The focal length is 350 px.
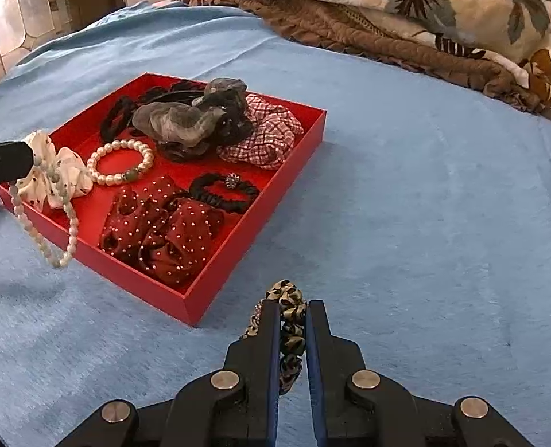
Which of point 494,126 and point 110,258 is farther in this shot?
point 494,126

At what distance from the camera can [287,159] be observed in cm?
27.4

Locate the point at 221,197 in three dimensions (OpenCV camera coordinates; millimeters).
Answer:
(-39, -19, 255)

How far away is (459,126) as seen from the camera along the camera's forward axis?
393mm

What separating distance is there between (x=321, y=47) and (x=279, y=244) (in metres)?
0.46

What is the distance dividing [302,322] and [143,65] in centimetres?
51.3

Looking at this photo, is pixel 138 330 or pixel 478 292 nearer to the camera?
pixel 138 330

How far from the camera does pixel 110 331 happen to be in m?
0.20

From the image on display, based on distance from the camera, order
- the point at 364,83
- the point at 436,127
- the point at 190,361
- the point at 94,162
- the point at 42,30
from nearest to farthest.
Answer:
the point at 190,361 < the point at 94,162 < the point at 436,127 < the point at 364,83 < the point at 42,30

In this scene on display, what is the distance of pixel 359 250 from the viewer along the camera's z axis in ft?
0.84

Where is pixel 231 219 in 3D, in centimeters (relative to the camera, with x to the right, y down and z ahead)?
(-3.3, -0.3, 26.0)

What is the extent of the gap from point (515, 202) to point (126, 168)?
38.7cm

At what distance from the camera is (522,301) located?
0.725 ft

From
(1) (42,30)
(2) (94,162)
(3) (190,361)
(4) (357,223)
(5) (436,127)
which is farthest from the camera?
(1) (42,30)

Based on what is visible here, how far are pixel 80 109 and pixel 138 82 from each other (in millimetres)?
93

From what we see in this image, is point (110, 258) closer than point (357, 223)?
Yes

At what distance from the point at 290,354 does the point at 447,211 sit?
0.24 m

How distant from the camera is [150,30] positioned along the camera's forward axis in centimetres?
61.5

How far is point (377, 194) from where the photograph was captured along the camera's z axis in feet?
0.99

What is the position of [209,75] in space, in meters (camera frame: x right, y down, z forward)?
(-0.095, -0.208, 0.460)

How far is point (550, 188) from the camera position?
0.32m

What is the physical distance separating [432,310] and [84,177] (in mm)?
305

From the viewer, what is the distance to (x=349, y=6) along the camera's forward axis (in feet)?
1.67
